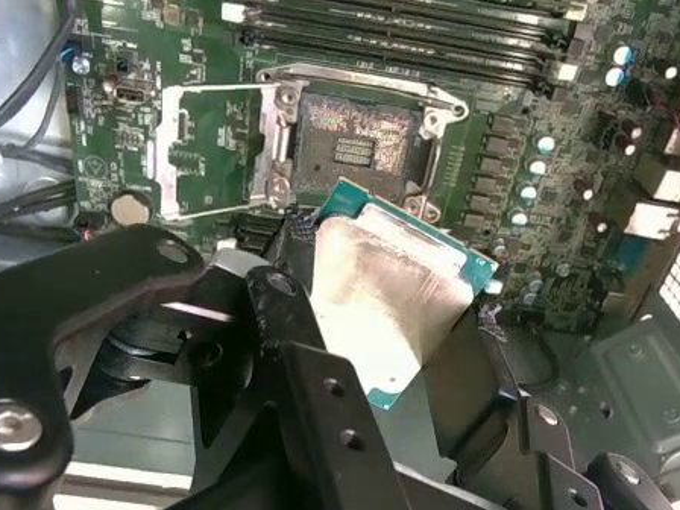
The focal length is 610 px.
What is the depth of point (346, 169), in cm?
30.6
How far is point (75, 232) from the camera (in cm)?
34.9
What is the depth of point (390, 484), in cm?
7.4
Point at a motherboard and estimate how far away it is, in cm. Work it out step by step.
Position in the image: (477, 93)
Edges: (75, 148), (671, 148)
Size in pixels = 671 - 75 = 596 px
Real size ≈ 29.3 cm
Depth = focal length × real size / size in pixels = 610 × 29.3 / 596 = 30.0 cm
